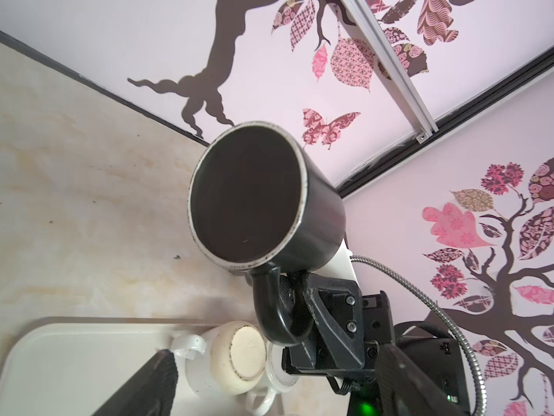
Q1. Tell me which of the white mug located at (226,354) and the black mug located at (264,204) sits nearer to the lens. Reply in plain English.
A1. The black mug is closer.

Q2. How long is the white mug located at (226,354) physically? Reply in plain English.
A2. It's 12.0 cm long.

